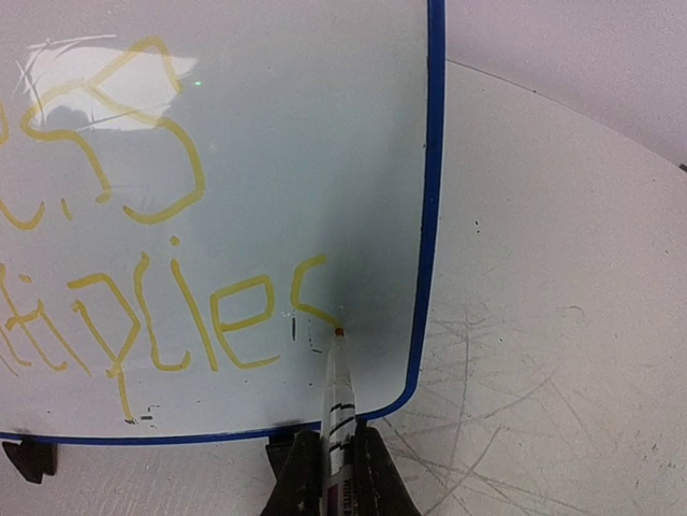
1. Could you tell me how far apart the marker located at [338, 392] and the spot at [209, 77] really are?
A straight line from the marker located at [338, 392] to the spot at [209, 77] would be 3.8in long.
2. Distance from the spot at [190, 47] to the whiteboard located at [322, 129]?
The distance of the whiteboard located at [322, 129] from the spot at [190, 47] is about 1.7in.
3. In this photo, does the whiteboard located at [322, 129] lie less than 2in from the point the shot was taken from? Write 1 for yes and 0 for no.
0
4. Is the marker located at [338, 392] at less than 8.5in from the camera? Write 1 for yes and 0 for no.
1
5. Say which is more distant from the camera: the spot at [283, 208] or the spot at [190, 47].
Between the spot at [283, 208] and the spot at [190, 47], the one lying at greater depth is the spot at [283, 208].
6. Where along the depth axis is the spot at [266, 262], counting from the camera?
In this image, the depth of the spot at [266, 262] is roughly 4.6in.
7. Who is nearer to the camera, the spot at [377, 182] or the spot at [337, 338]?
Of the spot at [377, 182] and the spot at [337, 338], the one in front from the camera's view is the spot at [377, 182].
